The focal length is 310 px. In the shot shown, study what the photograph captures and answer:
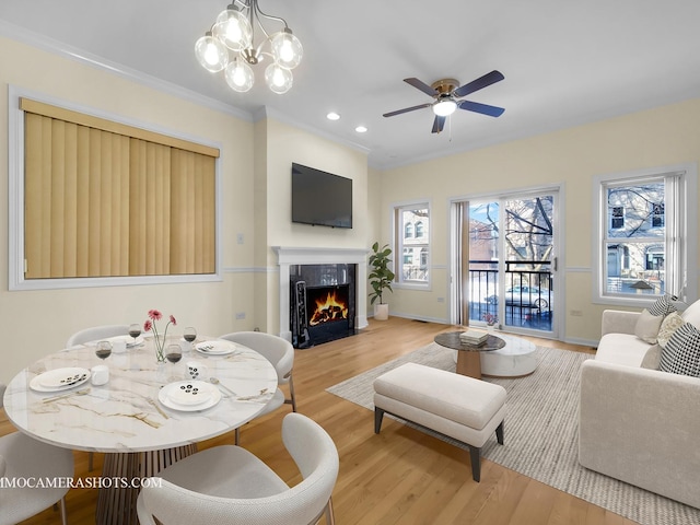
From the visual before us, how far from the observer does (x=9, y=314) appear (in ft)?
8.46

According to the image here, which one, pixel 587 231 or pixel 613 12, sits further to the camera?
pixel 587 231

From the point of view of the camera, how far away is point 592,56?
115 inches

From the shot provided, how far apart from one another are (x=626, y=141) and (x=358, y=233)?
3.76 m

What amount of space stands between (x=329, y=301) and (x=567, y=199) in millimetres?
3681

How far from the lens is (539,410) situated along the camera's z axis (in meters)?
2.46

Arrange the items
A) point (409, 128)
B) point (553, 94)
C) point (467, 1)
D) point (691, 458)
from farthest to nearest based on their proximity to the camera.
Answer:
1. point (409, 128)
2. point (553, 94)
3. point (467, 1)
4. point (691, 458)

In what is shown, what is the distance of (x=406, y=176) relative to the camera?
6.18 meters

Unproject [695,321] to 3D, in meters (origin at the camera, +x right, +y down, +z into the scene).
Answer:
(2.53, 0.43, 2.30)

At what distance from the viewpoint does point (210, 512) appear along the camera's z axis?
2.37 feet

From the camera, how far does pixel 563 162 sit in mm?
4418

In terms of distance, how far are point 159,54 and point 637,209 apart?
225 inches

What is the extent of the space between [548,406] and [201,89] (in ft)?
15.1

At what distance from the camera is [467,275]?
5574 millimetres

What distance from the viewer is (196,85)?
3457 mm

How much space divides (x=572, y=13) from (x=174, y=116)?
3829mm

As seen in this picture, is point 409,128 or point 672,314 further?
point 409,128

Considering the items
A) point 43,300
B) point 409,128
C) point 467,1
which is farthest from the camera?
point 409,128

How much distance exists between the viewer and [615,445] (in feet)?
5.47

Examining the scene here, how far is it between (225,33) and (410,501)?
2556 mm

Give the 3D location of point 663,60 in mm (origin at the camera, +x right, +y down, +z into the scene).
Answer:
(2977, -1917, 2984)

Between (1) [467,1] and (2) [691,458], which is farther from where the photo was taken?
(1) [467,1]

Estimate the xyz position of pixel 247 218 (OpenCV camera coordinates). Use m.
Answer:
(-1.35, -0.59, 4.16)
